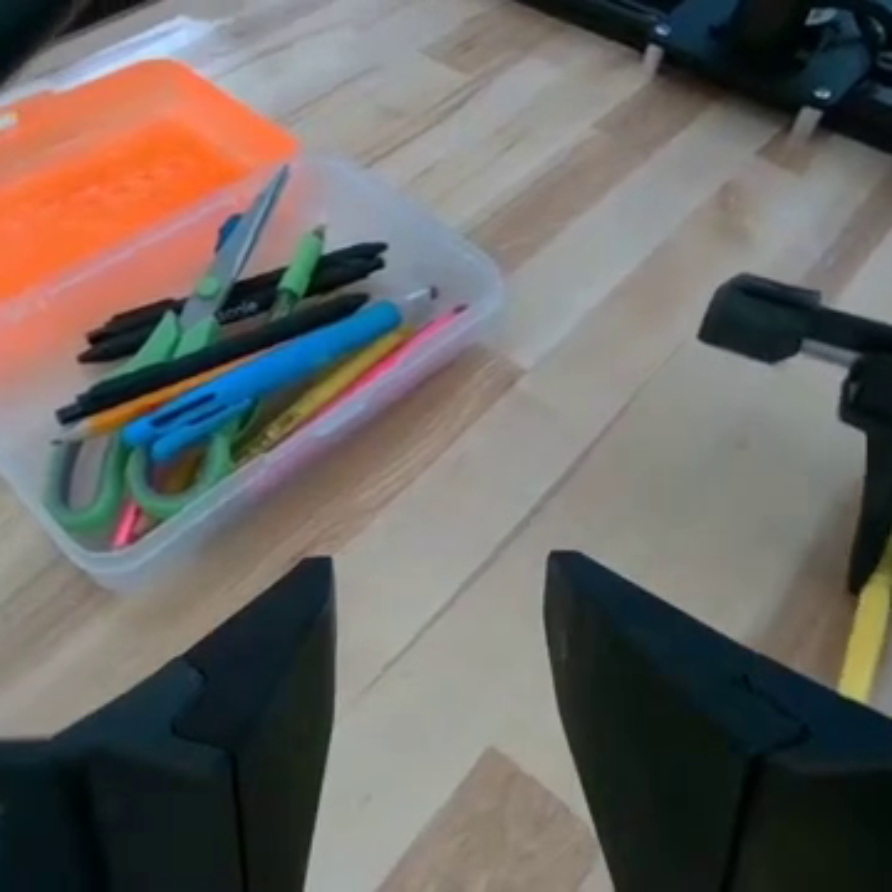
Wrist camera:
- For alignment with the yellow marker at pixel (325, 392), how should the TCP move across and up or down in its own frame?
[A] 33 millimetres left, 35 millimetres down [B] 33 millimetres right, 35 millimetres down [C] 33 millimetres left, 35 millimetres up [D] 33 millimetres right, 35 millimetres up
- [A] 33 millimetres left, 35 millimetres down
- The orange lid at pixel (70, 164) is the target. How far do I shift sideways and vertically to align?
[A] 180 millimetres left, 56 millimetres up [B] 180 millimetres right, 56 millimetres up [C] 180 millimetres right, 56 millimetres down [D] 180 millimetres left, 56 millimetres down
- [A] 180 millimetres left, 56 millimetres up
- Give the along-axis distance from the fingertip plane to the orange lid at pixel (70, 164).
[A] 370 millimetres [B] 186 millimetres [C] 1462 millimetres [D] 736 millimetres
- [A] 370 millimetres
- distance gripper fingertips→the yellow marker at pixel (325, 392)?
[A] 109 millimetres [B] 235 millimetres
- [B] 235 millimetres
